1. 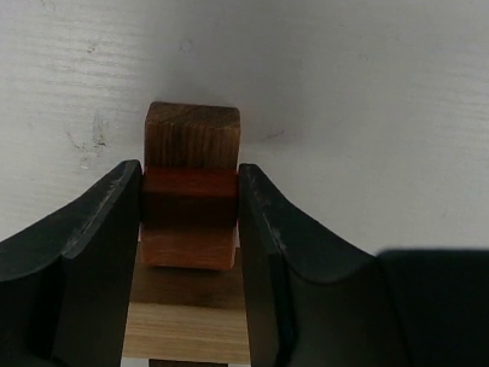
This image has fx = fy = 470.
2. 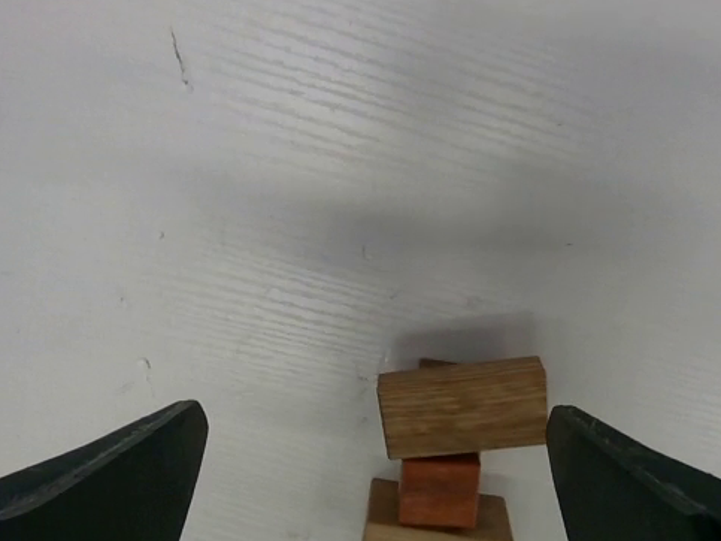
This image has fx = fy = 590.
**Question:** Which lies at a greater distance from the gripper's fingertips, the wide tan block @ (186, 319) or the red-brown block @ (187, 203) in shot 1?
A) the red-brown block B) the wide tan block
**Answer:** B

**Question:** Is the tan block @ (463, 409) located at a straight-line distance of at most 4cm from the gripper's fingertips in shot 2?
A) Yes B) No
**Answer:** B

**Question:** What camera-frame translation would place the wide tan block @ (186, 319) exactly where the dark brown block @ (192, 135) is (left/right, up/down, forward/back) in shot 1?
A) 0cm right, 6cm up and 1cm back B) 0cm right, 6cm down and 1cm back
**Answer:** A

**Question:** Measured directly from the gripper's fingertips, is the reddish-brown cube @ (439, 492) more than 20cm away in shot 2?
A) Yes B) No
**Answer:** B

